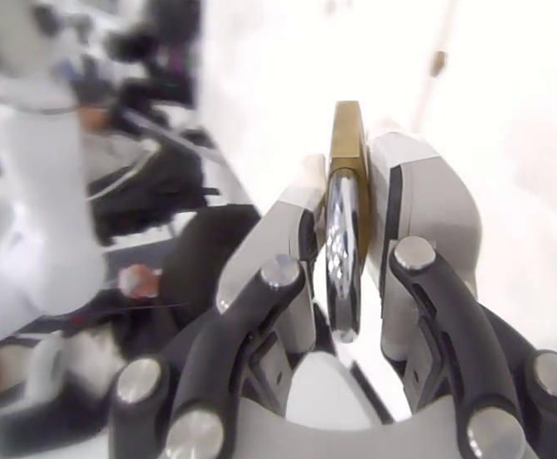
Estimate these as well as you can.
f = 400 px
The silver shackle at pixel (341, 246) lies at roughly 9.6 cm from the camera.
From the lens, the spot at (554, 321) is about 16.7 cm away.
The spot at (258, 117) and the silver shackle at pixel (341, 246) sit about 36.0 cm from each other.
The distance between the lens and the spot at (486, 196) is 18.5 cm.
Between the spot at (258, 117) and the spot at (339, 171), the object deeper in the scene is the spot at (258, 117).
The depth of the spot at (367, 158) is 10.8 cm.
From the viewpoint of this photo, the spot at (278, 314) is 8.2 cm away.
The 3D distance between the spot at (339, 171) and the spot at (486, 196) comes to 12.1 cm.
